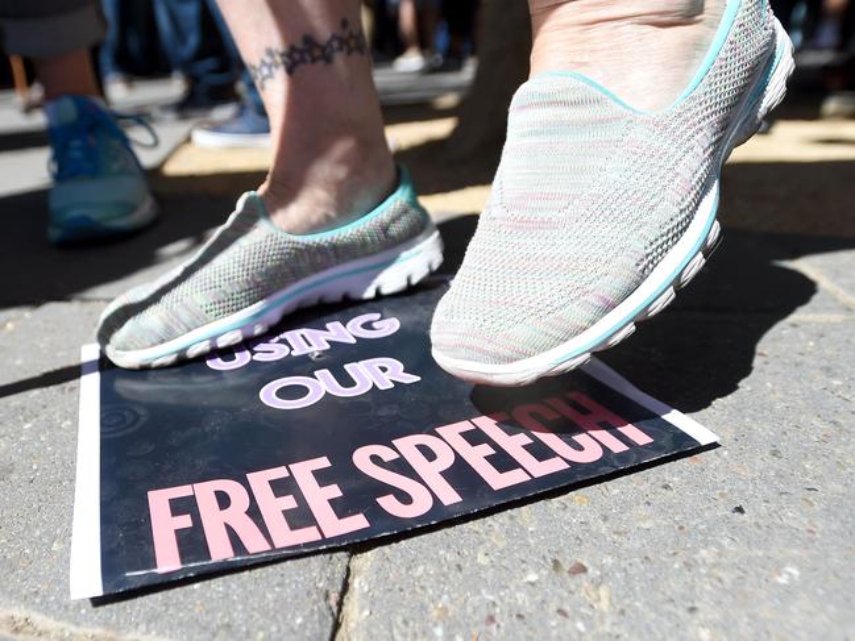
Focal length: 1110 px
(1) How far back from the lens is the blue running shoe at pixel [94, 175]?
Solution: 95.6cm
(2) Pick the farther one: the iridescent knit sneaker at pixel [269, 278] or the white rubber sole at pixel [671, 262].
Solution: the iridescent knit sneaker
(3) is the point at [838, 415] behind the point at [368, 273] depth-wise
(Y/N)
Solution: N
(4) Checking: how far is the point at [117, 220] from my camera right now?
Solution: 94.2cm
